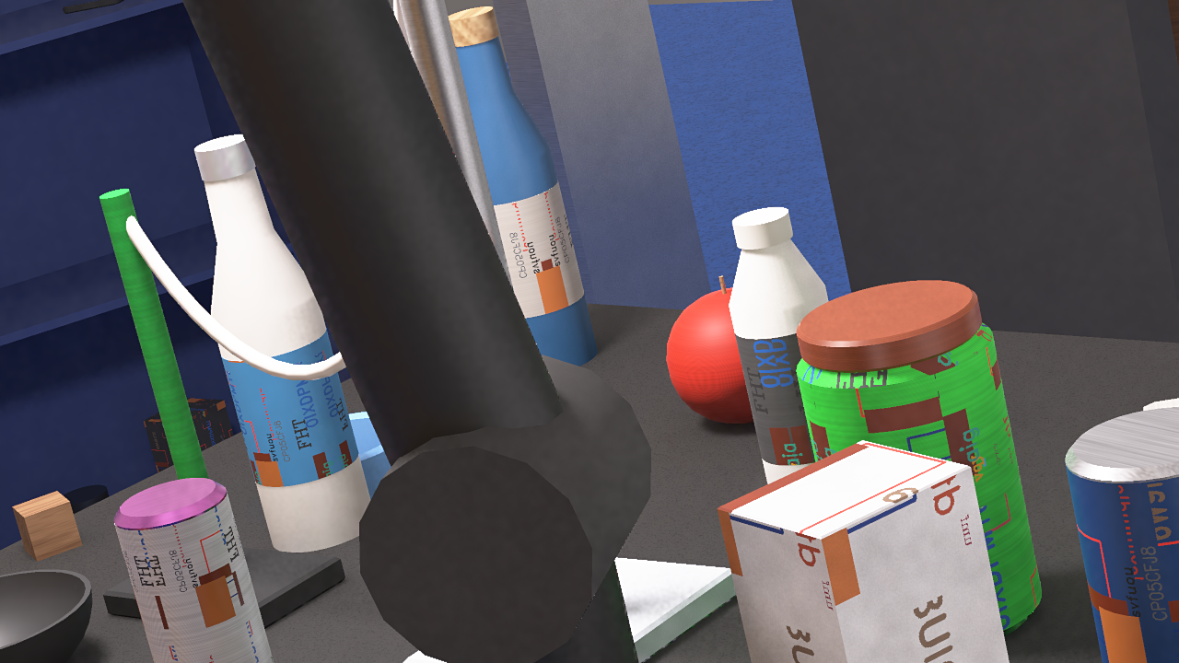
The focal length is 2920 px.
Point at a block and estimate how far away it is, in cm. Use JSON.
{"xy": [47, 526], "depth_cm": 171.8}
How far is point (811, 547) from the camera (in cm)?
111.8
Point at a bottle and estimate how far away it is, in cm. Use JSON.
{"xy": [771, 334], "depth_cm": 152.4}
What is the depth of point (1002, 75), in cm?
304.5
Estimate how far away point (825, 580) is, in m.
1.118
